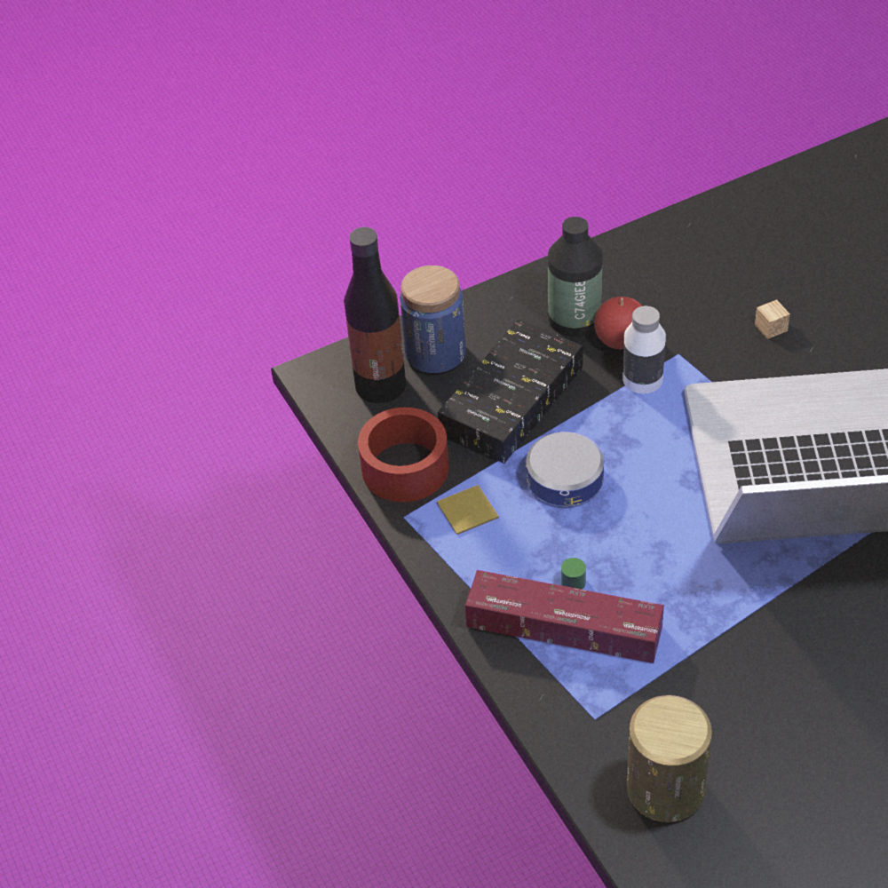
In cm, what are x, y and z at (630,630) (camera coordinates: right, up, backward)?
(18.6, -18.7, -171.8)

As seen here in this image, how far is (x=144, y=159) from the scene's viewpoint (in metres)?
3.319

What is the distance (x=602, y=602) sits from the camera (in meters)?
1.743

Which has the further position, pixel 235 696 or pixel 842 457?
pixel 235 696

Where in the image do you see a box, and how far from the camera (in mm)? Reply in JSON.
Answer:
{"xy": [511, 390], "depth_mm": 1946}

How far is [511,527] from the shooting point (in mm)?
1864

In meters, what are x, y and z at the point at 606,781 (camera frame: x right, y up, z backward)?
(0.156, -0.324, -1.652)

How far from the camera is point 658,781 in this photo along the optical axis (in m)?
1.565

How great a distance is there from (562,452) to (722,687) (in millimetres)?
324

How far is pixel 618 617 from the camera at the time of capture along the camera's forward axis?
1.730 metres

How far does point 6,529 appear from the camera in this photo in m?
2.719

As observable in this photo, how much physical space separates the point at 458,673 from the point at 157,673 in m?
0.442

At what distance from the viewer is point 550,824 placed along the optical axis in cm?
232.4

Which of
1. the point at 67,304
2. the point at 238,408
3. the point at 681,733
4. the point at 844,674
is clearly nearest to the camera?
the point at 681,733

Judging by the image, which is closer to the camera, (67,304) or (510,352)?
(510,352)

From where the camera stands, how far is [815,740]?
167.0cm

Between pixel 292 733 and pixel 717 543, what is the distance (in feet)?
2.776

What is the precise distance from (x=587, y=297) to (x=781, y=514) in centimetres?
41.1
